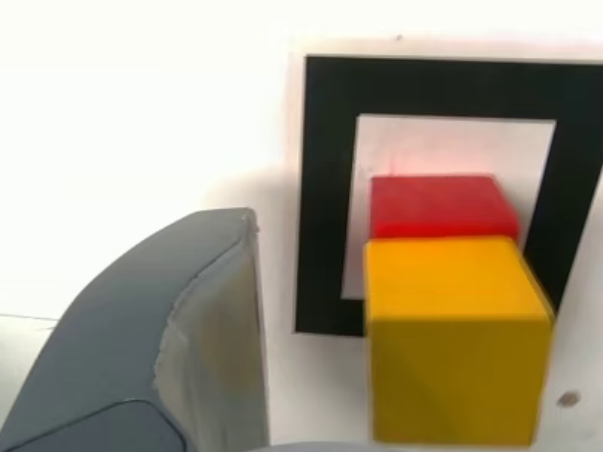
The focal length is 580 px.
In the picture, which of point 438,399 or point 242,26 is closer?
point 438,399

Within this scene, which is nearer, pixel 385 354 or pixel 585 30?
pixel 385 354

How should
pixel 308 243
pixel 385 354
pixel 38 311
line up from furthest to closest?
pixel 38 311, pixel 308 243, pixel 385 354

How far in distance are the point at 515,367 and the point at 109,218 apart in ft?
0.493

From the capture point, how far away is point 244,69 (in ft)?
0.628

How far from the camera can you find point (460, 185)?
7.59 inches

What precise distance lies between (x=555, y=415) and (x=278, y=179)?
15.1 centimetres

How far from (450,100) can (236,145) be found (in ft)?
0.232

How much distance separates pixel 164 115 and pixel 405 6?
0.084 metres

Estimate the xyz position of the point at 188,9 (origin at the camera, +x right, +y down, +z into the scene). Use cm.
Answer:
(-3.5, -6.8, 18.4)

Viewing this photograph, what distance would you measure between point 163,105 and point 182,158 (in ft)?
0.064

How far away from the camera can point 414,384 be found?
0.142 meters

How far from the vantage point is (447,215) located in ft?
0.566

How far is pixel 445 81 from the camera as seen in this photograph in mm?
190

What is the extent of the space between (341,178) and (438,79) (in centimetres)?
4.4

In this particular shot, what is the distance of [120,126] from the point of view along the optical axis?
7.94 inches

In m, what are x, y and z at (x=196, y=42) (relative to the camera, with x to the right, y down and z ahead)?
(-0.034, -0.059, 0.188)

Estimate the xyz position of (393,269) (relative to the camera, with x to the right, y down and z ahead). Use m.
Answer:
(0.024, 0.011, 0.155)

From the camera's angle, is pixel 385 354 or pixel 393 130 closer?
pixel 385 354

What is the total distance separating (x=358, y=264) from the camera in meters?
0.219

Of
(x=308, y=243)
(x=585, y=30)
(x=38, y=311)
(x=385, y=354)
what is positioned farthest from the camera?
(x=38, y=311)

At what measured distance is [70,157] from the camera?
20.8cm

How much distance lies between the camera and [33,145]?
0.677 feet
